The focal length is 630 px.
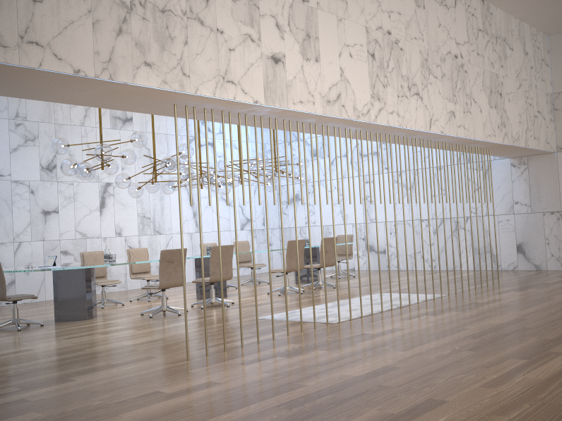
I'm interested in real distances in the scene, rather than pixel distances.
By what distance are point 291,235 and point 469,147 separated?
8.25 m

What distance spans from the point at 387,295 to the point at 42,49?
7.09 meters

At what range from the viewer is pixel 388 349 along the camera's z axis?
19.4 ft

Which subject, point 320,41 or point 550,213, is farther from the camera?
point 550,213

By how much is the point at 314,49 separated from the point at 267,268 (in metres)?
11.4

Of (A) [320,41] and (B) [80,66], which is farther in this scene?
(A) [320,41]

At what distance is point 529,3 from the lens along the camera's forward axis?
37.0ft

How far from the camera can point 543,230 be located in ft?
44.2

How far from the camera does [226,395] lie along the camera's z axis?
4581 mm

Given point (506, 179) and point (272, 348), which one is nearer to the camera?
point (272, 348)

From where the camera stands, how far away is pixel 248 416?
402 cm

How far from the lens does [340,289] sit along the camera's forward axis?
1188cm

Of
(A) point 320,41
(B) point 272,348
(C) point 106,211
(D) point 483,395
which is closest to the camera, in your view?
(D) point 483,395

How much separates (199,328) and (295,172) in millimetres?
5495

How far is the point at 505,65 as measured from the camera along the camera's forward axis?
1145cm

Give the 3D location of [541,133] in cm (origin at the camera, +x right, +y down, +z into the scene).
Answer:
(524, -155, 1261)

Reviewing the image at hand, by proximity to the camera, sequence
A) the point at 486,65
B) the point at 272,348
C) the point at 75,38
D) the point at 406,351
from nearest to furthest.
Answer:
the point at 75,38
the point at 406,351
the point at 272,348
the point at 486,65

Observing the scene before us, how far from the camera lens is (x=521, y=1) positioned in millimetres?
11088

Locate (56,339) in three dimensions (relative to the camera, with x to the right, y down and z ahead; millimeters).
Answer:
(-2754, 1587, 7689)

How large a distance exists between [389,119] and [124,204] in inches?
320

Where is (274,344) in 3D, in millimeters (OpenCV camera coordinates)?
(-63, 1394, 6516)

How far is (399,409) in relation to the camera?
3.99m

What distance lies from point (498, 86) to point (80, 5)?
8.25 m
